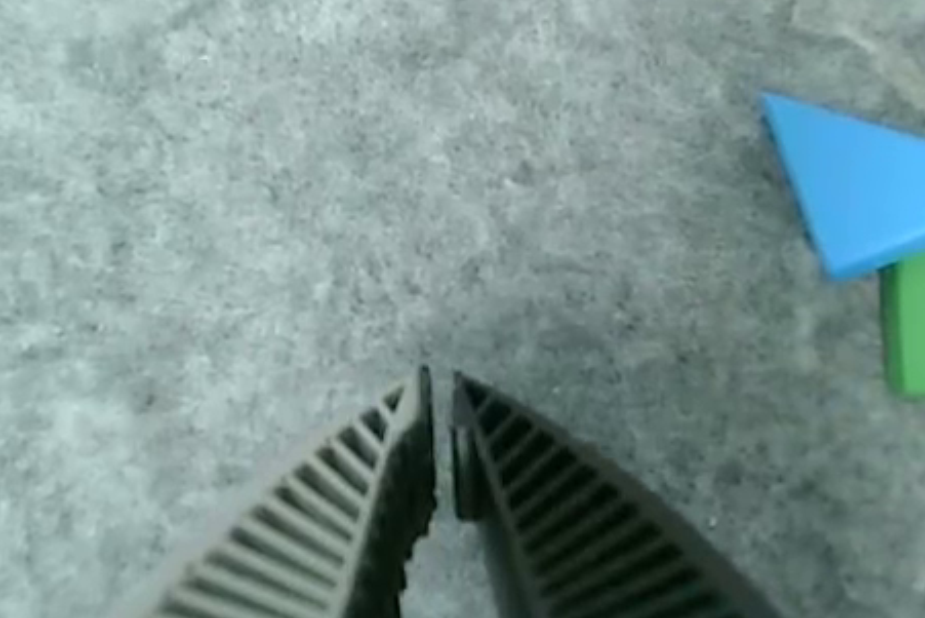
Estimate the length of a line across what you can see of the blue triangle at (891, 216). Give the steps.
True size ≈ 2.0 cm
Edge pixels: (877, 267), (915, 137)
Apparent size = √((915 - 877)² + (267 - 137)²) = 135 px
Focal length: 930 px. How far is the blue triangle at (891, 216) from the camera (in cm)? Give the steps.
Depth = focal length · true size / apparent size = 930 · 2.0 / 135 = 13.8 cm
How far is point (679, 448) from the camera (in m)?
0.140
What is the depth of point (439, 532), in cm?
13.8
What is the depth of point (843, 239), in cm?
13.7
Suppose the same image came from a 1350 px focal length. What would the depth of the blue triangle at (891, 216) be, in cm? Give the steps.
Depth = focal length · true size / apparent size = 1350 · 2.0 / 135 = 20.0 cm
